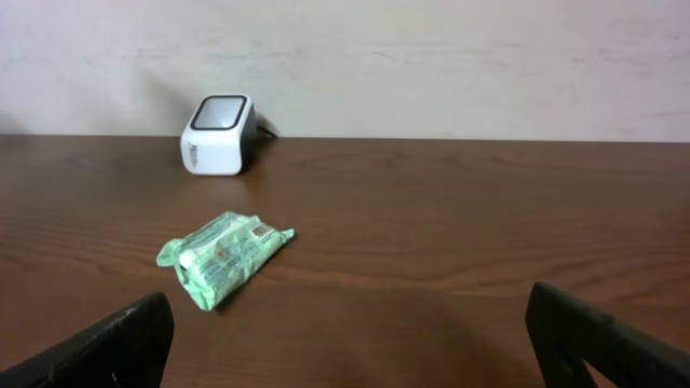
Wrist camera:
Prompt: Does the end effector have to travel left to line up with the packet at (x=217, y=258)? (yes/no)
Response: Yes

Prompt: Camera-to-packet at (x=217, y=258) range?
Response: 30.5 centimetres

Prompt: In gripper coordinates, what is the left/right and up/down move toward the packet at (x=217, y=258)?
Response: Left 11.0 centimetres, down 10.8 centimetres

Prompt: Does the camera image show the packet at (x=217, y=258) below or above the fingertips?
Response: Above

